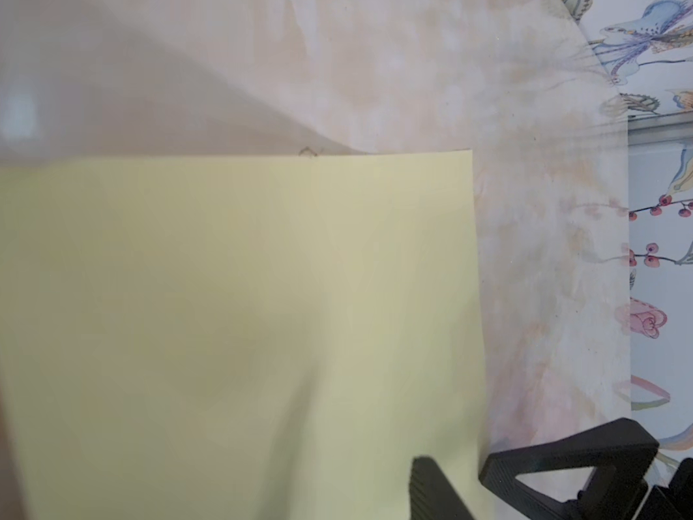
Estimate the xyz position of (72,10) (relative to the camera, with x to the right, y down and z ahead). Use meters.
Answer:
(-0.046, -0.039, 0.070)

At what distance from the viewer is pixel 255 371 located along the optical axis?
10.4 centimetres

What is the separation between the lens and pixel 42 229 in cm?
6.8

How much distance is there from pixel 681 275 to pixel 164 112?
755 millimetres

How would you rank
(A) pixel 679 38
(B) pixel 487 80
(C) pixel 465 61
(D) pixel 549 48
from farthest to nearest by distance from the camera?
(A) pixel 679 38, (D) pixel 549 48, (B) pixel 487 80, (C) pixel 465 61

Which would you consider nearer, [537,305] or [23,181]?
[23,181]

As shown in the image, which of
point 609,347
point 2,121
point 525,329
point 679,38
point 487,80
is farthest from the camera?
point 609,347

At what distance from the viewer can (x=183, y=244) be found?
0.088 metres

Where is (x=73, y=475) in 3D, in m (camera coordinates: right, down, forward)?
(-0.046, 0.034, 0.073)

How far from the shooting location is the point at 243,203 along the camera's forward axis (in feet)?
0.326

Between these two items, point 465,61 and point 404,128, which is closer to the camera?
point 404,128

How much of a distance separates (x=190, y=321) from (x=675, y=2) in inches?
16.58

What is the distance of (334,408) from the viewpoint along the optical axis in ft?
0.416

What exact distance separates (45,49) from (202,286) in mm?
48

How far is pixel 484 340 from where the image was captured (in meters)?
0.213

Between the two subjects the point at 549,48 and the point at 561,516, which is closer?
the point at 561,516

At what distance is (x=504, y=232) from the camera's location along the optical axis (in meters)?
0.235

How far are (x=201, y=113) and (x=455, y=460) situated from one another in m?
0.165

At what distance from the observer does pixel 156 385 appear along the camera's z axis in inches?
3.33

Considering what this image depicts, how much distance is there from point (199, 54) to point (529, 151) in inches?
8.97

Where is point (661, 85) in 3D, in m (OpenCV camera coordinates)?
(0.362, -0.190, 0.513)

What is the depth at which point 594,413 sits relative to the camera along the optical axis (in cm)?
41.9
